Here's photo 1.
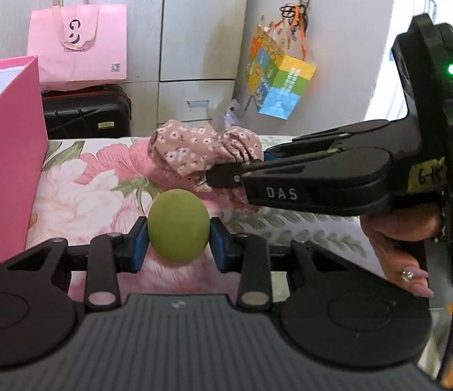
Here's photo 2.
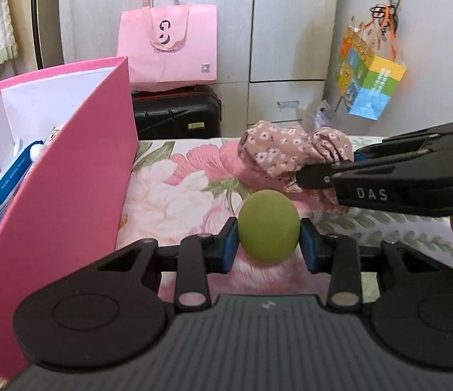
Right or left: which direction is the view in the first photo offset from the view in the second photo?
right
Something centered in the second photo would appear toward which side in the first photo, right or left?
left
